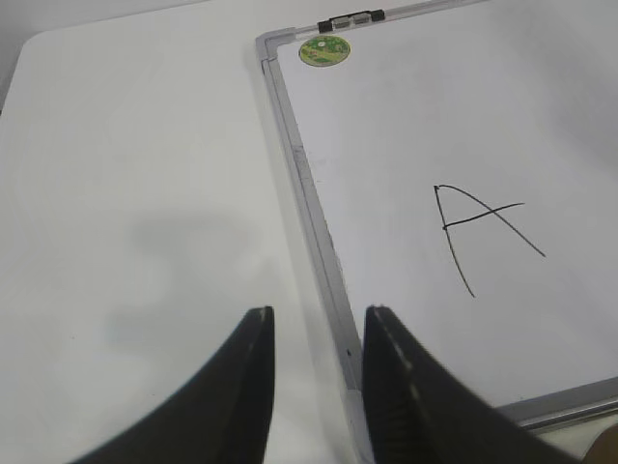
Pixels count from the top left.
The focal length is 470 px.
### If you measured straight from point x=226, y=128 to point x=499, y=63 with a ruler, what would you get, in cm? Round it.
28 centimeters

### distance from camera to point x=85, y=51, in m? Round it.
0.58 meters

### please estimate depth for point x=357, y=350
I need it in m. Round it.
0.33 meters

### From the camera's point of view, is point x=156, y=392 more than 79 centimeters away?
no

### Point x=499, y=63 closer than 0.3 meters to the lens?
no

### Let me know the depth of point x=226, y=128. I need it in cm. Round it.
48 centimeters

